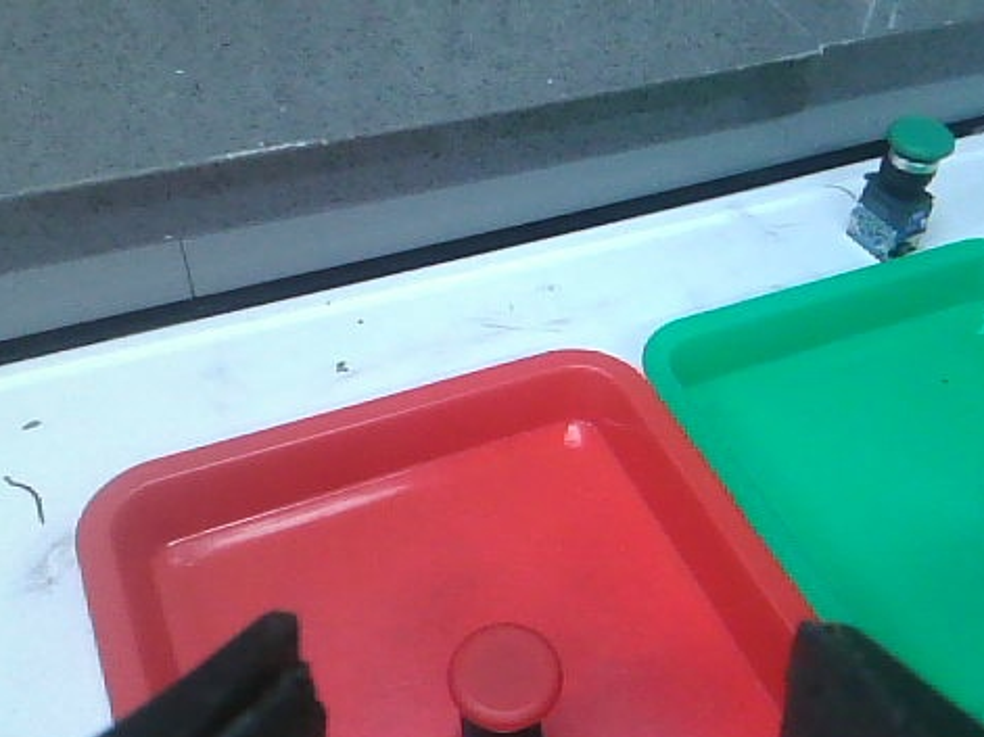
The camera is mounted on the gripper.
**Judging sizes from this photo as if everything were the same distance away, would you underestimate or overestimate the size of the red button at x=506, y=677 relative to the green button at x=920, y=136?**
overestimate

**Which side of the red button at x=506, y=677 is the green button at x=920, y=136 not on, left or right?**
left

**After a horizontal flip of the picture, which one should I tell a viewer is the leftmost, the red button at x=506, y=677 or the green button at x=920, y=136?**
the green button

